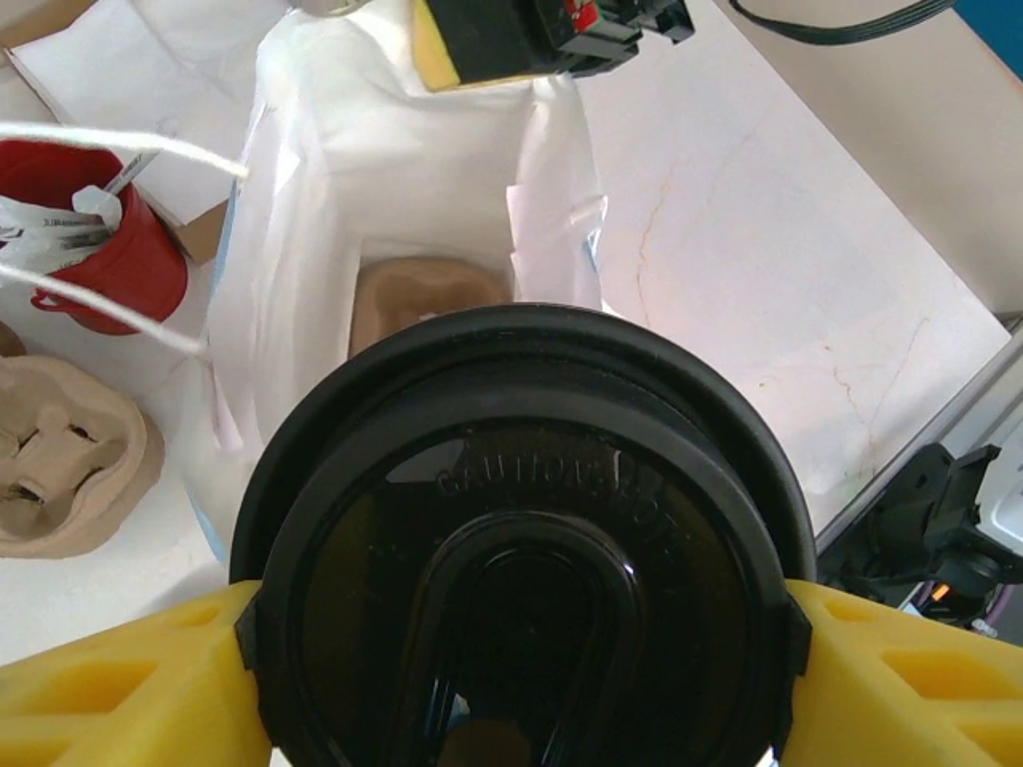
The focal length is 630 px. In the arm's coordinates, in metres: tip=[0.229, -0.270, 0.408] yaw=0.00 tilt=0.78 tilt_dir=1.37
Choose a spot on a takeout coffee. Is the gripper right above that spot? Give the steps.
Takeout coffee: at (520, 544)
Where the gripper would land: (522, 616)
Error right in the picture ≈ -0.003 m
Error up in the picture ≈ 0.009 m
Picture right, in the arm's axes = (cos(yaw), sin(yaw)) = (cos(0.00), sin(0.00)) = (1.000, 0.000)
Picture up, in the arm's axes = (-sin(yaw), cos(yaw)) = (0.000, 1.000)
Move = error right × picture right + error up × picture up = -0.003 × (1.000, 0.000) + 0.009 × (0.000, 1.000) = (-0.003, 0.009) m
Target = tip + move = (0.229, -0.270) + (-0.003, 0.009) = (0.226, -0.261) m
Distance to move = √((-0.003)² + 0.009²) = 0.009 m
Lined up (within 0.02 m)? 0.009 < 0.02, so yes
